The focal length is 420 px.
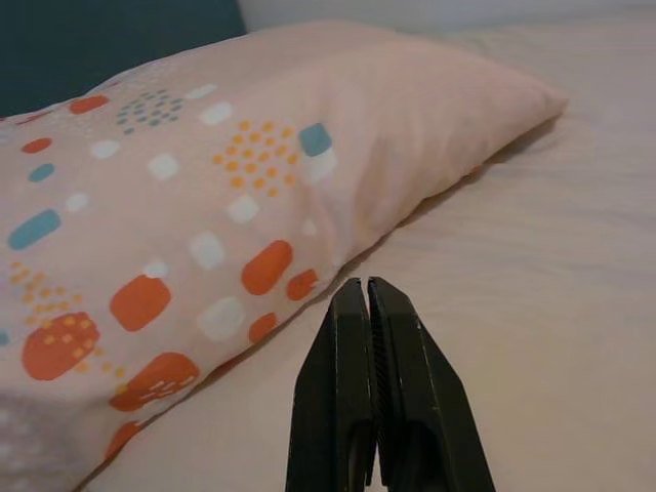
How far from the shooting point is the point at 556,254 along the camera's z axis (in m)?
0.293

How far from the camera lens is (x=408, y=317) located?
8.7 centimetres

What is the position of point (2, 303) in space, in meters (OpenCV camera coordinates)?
(-0.174, 0.034, 0.220)

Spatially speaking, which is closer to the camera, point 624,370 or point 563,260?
point 624,370

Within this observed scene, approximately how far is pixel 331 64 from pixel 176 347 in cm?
24.7

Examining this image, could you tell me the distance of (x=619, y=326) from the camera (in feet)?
0.781

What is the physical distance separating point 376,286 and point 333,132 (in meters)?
0.222

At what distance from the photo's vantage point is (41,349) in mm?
217

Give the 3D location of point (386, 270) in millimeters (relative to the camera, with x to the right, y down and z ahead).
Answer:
(43, 22, 313)

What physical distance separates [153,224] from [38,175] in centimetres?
8.6

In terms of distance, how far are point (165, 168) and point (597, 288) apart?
0.937ft

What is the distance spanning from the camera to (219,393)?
25.7cm

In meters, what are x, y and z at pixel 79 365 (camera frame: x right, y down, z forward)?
(-0.134, 0.067, 0.221)

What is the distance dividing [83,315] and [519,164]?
1.224 feet

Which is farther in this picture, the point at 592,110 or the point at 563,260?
the point at 592,110

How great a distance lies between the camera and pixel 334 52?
361 mm

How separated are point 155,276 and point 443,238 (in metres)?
0.211

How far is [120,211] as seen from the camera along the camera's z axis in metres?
0.251

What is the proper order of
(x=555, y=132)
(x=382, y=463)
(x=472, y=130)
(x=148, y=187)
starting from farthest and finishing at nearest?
(x=555, y=132) > (x=472, y=130) > (x=148, y=187) > (x=382, y=463)

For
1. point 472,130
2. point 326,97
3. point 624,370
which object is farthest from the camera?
point 472,130

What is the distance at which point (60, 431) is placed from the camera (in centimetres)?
22.2

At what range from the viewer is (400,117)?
324 mm

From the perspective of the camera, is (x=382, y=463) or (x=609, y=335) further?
(x=609, y=335)
